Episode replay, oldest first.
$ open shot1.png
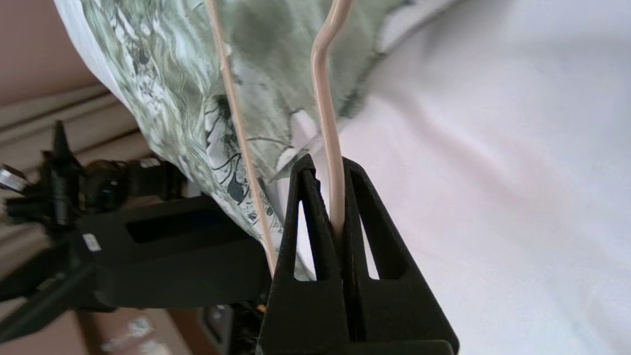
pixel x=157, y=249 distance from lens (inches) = 18.4
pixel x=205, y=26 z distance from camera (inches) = 9.9
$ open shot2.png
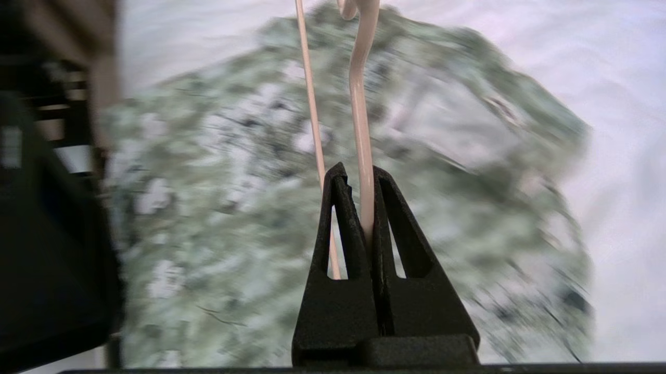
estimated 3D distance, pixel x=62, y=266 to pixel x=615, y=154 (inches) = 23.1
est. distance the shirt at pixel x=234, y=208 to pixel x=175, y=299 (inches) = 4.6
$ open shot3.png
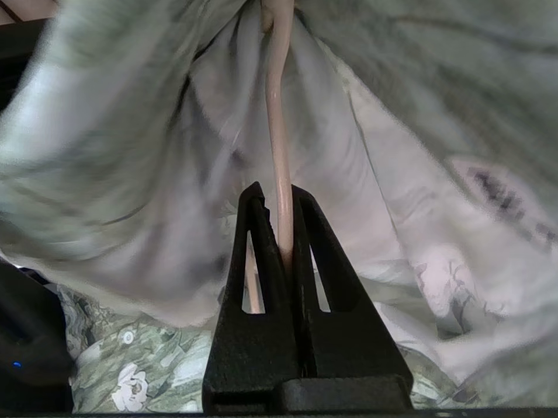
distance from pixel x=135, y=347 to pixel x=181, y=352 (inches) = 2.2
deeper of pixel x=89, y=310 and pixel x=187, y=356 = pixel x=89, y=310
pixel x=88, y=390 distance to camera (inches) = 13.8
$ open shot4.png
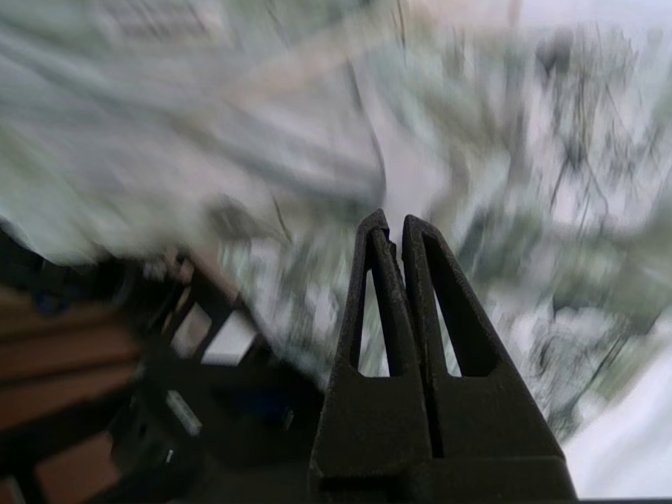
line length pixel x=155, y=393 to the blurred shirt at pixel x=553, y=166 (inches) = 13.1
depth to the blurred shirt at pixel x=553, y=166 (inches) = 11.7
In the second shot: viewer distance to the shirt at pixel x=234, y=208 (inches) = 15.5
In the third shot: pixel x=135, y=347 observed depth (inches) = 13.7
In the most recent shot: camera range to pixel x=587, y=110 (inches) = 11.6
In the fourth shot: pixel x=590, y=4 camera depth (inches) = 12.0
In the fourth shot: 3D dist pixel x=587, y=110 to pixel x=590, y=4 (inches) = 3.0
